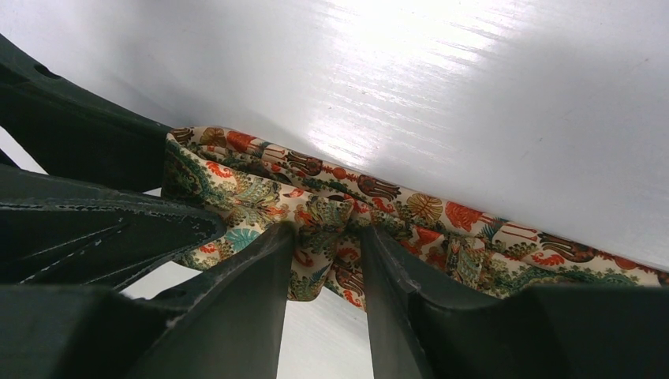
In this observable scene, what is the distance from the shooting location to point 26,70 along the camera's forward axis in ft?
0.448

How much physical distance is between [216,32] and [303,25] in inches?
1.85

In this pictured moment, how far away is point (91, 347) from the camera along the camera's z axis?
0.030 metres

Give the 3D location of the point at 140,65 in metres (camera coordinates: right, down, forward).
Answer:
(-0.106, -0.068, 0.187)

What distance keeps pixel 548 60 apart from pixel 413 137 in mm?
51

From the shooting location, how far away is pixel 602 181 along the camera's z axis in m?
0.114

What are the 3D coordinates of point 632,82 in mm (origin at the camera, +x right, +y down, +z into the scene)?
(92, -32, 103)

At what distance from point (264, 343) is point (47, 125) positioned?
137 millimetres

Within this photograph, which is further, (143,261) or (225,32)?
(225,32)

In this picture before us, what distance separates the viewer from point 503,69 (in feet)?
0.382

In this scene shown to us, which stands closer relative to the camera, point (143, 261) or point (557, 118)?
point (557, 118)

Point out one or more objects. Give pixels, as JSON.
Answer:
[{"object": "tie", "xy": [442, 214]}]

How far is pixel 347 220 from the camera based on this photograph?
0.476ft

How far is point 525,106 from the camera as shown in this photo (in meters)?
0.117

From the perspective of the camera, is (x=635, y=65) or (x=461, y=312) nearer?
(x=461, y=312)

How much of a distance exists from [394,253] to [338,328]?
97 mm

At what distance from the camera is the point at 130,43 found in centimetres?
18.5

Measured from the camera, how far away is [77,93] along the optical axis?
0.148 metres
